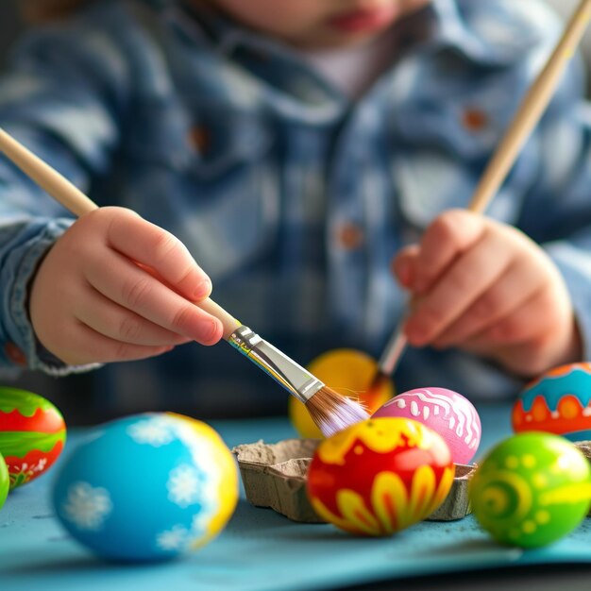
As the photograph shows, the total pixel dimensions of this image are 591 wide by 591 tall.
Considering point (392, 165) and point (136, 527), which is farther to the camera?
point (392, 165)

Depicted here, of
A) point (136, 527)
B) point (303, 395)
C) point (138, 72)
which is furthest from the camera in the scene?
point (138, 72)

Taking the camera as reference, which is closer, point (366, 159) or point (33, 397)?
point (33, 397)

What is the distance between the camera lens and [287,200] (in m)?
1.04

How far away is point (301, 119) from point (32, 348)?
491mm

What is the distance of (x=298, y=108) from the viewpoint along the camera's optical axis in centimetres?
103

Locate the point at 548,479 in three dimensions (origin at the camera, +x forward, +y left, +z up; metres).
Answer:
(0.40, -0.11, -0.08)

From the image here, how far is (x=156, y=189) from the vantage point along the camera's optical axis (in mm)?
1037

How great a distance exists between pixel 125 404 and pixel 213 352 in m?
0.13

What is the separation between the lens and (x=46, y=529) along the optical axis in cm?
46

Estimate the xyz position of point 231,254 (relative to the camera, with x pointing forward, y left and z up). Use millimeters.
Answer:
(1024, 73, 47)

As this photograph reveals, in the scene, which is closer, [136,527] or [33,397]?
[136,527]

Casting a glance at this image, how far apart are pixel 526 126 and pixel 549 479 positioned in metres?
0.45

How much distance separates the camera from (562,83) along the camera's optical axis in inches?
42.9

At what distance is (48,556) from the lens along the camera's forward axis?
1.35 ft

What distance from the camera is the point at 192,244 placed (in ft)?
3.34

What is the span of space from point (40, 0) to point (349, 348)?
586mm

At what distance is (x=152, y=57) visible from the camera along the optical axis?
1020 millimetres

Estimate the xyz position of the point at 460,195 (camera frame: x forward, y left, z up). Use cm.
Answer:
(106, -19, 12)

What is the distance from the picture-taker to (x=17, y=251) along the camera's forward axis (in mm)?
649

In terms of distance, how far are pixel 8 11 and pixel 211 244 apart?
0.48 m

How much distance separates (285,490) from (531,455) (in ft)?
0.43

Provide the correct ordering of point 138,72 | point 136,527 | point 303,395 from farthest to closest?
1. point 138,72
2. point 303,395
3. point 136,527
